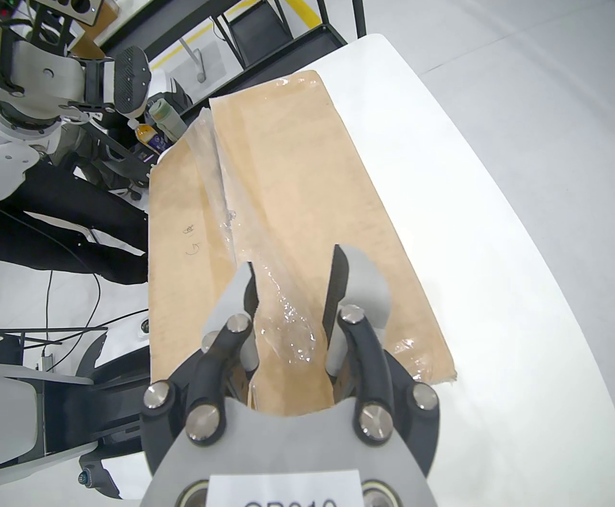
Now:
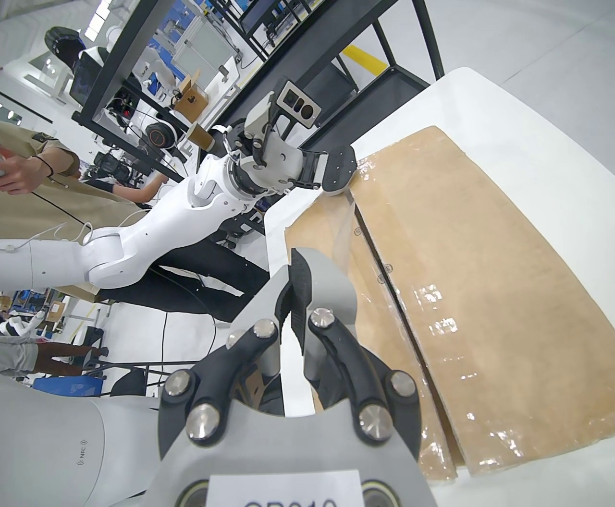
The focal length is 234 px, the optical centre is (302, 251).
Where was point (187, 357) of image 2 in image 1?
[78, 323]
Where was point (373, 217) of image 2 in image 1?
[229, 160]
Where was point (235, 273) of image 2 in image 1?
[128, 227]
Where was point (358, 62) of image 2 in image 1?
[296, 12]
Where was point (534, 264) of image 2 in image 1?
[361, 218]
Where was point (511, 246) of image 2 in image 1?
[346, 199]
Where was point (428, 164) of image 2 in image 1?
[298, 109]
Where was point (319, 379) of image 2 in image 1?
on the gripper
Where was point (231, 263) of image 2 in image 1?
[123, 215]
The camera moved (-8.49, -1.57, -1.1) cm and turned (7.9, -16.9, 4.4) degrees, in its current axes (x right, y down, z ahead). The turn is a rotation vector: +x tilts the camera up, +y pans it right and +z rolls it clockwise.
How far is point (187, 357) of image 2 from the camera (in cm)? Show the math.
Same point in image 1: (78, 323)
Lens distortion: too large to triangulate
Estimated depth ≈ 167.2 cm
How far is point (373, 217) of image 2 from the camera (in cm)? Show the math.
Same point in image 1: (229, 160)
Lens distortion: small
With the camera's turn undone = (229, 160) rotated by (-7.9, 16.9, -4.4) degrees = (297, 202)
Parallax in x = 297 − 373 = -76 px
Pixels from centre = 297 − 302 = -5 px
Depth = (focal length × move right − pixels from centre × move ahead) / parallax = (234 × (-8.49) − (-5) × (-1.1)) / (-76) = (-1986.66 − 5.5) / (-76) = -1992.16 / (-76) = 26.2 cm
